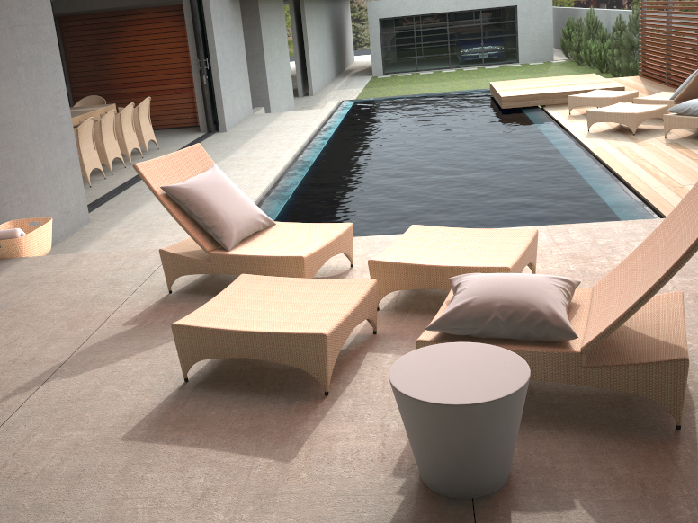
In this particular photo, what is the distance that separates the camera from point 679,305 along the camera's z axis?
338 centimetres

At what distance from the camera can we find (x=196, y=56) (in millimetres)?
13656

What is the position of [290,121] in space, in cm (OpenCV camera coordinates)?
(-107, -258, 1454)

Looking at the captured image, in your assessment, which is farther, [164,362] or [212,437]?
[164,362]

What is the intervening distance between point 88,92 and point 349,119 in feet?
25.6

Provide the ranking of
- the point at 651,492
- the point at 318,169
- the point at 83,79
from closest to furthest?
the point at 651,492 < the point at 318,169 < the point at 83,79

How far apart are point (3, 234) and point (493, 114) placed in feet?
29.4

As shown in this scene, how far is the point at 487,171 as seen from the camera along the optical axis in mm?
8996

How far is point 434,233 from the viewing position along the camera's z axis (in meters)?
4.73

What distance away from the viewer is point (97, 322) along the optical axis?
460cm

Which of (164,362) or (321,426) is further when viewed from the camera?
(164,362)

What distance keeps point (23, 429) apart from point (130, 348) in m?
0.83

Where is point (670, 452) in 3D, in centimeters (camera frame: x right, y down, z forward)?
(113, 67, 286)

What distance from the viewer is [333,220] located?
752 centimetres

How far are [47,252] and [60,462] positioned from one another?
375 cm

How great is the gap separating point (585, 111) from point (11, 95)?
8755 mm

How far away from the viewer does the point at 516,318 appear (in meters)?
3.14

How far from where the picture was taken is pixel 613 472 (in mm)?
2775

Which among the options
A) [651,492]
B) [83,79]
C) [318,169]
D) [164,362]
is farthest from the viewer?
[83,79]

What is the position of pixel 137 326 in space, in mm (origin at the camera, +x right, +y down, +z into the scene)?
(-1193, 366, 4474)

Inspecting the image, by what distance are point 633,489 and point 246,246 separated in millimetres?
2801

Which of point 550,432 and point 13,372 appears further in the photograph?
point 13,372

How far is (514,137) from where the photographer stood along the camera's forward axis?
35.8 feet
